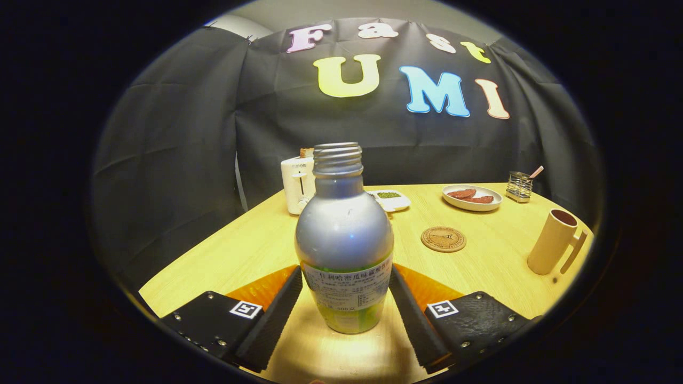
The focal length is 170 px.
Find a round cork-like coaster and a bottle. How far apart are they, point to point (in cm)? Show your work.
Round cork-like coaster: pixel (443, 239), depth ≈ 27.1 cm
Bottle: pixel (344, 240), depth ≈ 9.1 cm
Offset across the image ≈ 18.2 cm
Depth offset = 27.1 - 9.1 = 18.0 cm
Total distance = √(offset across the image² + depth offset²) = √(18.2² + 18.0²) = 25.6 cm
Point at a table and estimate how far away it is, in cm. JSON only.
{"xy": [239, 251], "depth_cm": 29.1}
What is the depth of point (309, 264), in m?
0.10
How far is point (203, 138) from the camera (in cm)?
52.4
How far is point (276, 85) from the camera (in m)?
0.61
